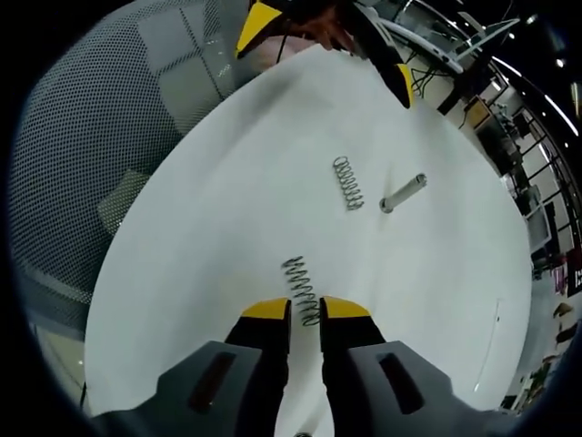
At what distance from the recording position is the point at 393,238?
0.17m

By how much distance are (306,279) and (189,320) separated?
0.10 metres

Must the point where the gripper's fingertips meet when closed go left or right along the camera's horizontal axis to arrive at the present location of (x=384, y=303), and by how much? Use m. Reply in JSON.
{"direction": "right", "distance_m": 0.071}

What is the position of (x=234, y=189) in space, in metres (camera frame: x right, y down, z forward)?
(-0.053, -0.021, 0.153)

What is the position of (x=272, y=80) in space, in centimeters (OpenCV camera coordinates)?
(-3.8, -19.3, 22.7)

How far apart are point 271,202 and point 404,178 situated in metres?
0.16

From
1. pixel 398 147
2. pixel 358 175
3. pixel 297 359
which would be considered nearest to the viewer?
pixel 297 359

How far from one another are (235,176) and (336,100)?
189 mm

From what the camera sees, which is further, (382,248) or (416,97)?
(416,97)

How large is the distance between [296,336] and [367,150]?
0.20 metres

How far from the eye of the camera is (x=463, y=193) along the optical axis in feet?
0.81

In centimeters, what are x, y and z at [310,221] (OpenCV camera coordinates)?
(1.0, 0.5, 15.8)

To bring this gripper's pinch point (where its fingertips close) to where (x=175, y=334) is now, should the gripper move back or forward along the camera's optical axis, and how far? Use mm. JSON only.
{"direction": "back", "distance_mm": 26}

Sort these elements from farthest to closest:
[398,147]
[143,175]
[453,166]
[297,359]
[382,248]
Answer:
[143,175]
[453,166]
[398,147]
[382,248]
[297,359]

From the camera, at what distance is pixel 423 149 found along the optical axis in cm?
25.2

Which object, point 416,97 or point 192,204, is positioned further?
point 416,97

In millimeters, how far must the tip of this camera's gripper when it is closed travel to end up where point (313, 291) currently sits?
14

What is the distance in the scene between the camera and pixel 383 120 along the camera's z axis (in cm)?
25.0

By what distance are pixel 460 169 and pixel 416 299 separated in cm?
29.8

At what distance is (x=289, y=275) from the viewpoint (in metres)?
0.14

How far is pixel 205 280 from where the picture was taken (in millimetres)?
121

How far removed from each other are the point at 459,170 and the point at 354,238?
0.31 metres

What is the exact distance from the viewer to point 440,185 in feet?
0.76

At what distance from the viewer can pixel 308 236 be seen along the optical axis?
0.502 ft

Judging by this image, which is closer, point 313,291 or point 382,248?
point 313,291

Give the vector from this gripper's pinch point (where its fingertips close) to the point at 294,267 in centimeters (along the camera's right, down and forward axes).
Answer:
(-0.8, -2.3, 1.5)

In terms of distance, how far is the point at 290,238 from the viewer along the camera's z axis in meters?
0.15
